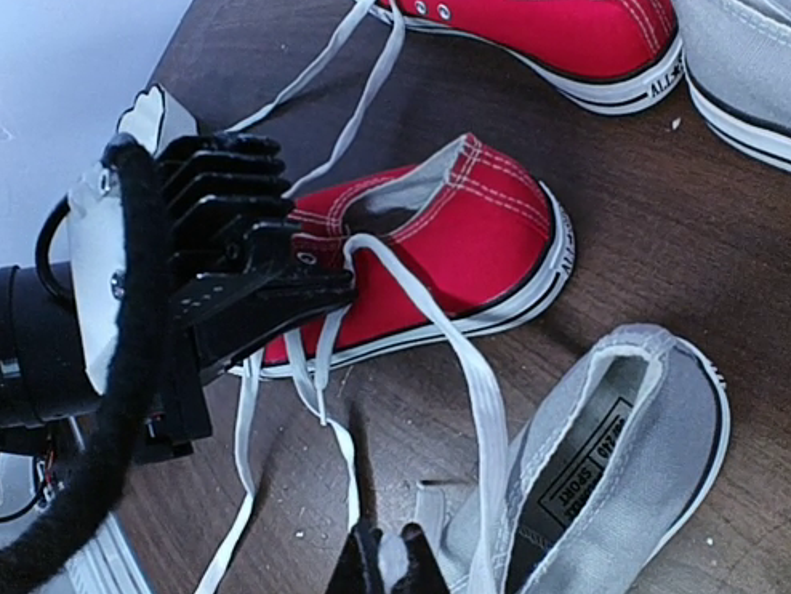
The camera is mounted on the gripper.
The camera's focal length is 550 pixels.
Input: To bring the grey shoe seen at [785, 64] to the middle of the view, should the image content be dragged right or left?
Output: left
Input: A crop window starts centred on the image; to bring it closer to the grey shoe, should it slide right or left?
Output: right
